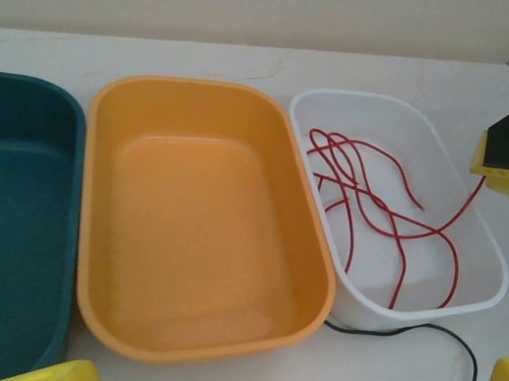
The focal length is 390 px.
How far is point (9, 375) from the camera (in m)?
0.24
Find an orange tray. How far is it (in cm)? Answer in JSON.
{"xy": [199, 217], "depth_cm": 34.3}
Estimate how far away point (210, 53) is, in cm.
47.1
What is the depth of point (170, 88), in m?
0.34
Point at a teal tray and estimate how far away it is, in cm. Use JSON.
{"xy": [12, 198], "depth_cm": 30.4}
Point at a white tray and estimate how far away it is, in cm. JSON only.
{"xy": [495, 265], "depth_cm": 33.3}
